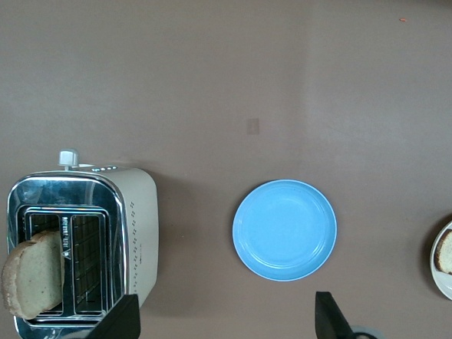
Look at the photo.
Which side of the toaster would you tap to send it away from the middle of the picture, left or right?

right

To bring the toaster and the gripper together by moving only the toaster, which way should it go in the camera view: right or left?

right

